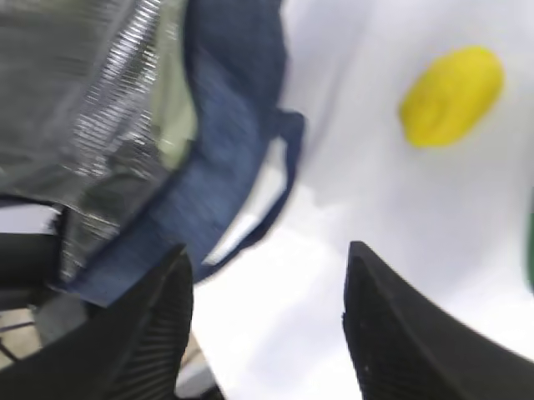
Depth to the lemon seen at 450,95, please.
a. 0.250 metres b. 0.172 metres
a
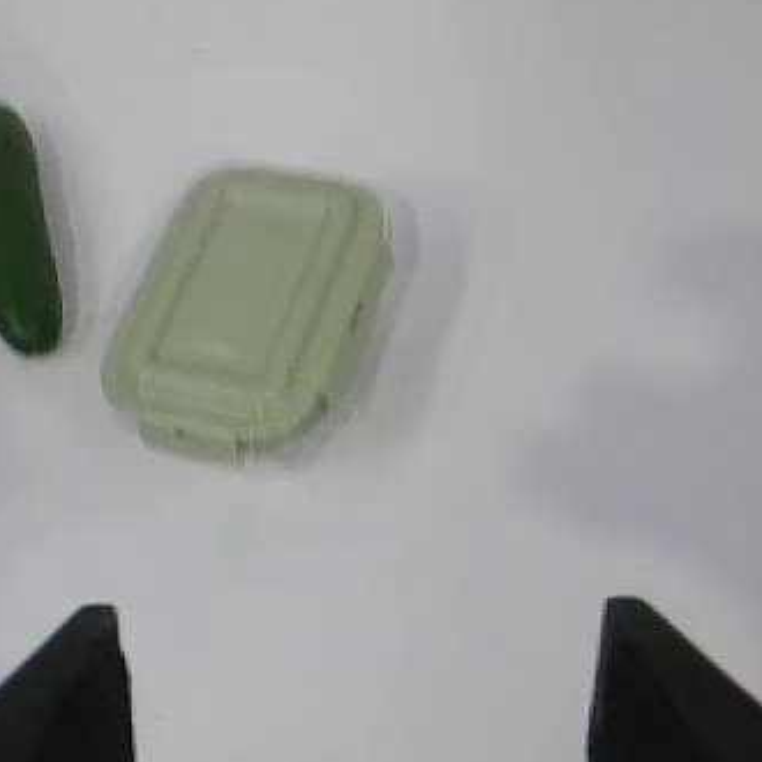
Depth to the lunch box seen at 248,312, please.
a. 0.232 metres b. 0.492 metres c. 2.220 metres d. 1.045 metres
b
